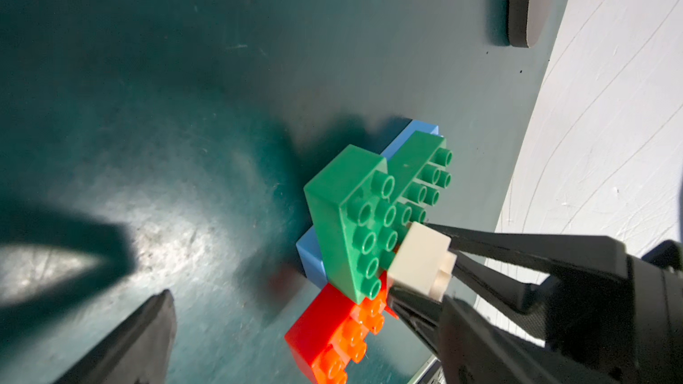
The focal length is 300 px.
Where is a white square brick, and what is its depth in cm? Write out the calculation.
Position in the image: (420, 263)
Opposite edges: (413, 290), (437, 231)
Span in the image = √((437 − 413)² + (290 − 231)²) = 64 px
True span ≈ 3.0 cm
Distance = focal length × true span ÷ span in the image = 300 × 3.0 ÷ 64 = 14.1 cm
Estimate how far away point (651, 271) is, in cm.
12.2
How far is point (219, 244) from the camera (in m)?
0.121
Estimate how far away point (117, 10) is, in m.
0.078
